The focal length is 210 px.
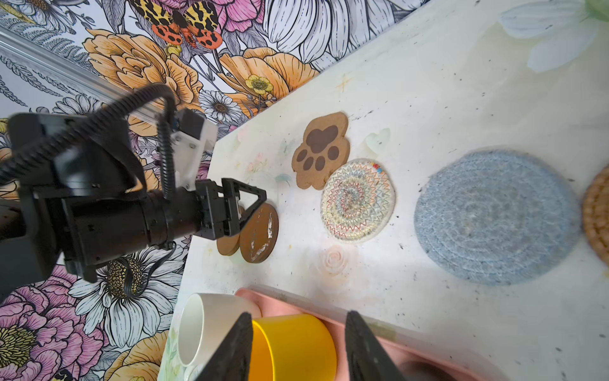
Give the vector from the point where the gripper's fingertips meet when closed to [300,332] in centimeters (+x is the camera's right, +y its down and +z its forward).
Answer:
(0.3, 7.3, 12.2)

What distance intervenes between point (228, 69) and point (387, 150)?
0.40 metres

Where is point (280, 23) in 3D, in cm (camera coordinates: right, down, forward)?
(-3.0, -28.5, 36.5)

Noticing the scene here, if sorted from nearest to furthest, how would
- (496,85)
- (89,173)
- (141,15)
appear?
(89,173), (496,85), (141,15)

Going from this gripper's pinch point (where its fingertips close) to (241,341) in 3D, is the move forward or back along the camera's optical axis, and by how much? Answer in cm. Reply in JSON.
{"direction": "back", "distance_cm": 1.9}

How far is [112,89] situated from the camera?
1.922 feet

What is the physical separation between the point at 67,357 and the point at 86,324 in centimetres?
6.9

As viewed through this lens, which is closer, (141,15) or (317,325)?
(317,325)

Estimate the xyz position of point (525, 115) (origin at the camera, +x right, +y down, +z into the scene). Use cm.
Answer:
(19.6, -7.0, 18.4)

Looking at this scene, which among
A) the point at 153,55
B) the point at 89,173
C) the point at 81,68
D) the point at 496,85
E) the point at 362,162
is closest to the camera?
the point at 89,173

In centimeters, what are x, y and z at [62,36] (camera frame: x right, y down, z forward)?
(-51.0, -33.6, 46.3)

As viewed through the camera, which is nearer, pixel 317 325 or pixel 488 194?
pixel 488 194

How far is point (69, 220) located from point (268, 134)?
0.37 metres

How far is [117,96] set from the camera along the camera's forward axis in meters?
0.59

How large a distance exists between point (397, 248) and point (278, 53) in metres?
0.40

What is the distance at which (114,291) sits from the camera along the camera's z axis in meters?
0.58

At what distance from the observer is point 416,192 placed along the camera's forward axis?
230 mm

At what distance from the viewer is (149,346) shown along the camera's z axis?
0.62 m

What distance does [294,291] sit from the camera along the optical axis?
1.028 feet

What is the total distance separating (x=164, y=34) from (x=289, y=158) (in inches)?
13.28

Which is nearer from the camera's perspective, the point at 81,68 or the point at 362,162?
the point at 362,162

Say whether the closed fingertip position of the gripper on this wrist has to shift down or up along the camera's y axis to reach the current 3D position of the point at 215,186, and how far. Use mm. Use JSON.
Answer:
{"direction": "up", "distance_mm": 66}

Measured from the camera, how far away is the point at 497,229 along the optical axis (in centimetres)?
17.4

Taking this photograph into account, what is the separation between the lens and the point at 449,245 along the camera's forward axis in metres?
0.19

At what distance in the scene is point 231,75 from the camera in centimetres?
49.3

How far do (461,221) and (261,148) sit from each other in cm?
40.6

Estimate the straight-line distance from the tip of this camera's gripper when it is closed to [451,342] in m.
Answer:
0.17
